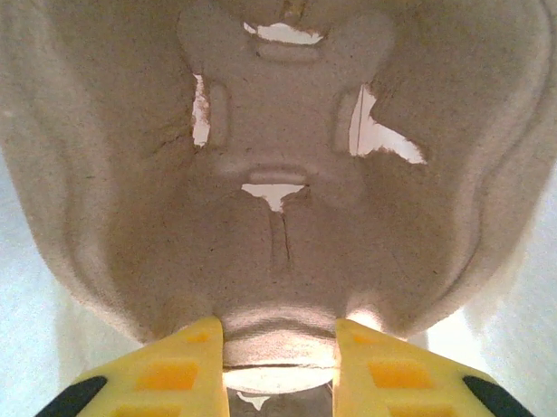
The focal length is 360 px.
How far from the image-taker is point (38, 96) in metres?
0.067

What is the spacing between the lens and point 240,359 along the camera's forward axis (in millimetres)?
89

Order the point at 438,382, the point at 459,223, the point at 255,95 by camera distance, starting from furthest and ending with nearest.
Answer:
1. the point at 255,95
2. the point at 459,223
3. the point at 438,382

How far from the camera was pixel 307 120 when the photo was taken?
10.9 centimetres

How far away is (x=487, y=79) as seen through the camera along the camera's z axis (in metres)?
0.072

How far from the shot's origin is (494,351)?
0.797 feet

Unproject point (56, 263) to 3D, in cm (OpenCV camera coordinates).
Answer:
(-4.8, 1.2, 7.6)

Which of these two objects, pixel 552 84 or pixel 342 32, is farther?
pixel 342 32

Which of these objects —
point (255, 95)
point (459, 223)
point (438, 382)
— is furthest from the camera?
point (255, 95)

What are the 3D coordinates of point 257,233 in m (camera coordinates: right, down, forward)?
(-0.006, 0.007, 0.104)

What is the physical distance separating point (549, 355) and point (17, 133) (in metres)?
0.320

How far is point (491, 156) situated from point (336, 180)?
0.048 metres

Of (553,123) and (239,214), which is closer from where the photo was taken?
(553,123)

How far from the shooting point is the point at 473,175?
79mm

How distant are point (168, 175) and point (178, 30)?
38 millimetres

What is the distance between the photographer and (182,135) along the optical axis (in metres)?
0.098

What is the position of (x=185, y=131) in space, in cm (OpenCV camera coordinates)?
(-2.6, -2.1, 9.8)

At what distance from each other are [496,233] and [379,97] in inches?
1.86

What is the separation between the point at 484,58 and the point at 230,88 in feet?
0.214

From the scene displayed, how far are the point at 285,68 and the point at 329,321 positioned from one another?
7.1 centimetres

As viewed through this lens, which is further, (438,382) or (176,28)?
(176,28)

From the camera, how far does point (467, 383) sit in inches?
2.40

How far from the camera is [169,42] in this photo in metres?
0.089
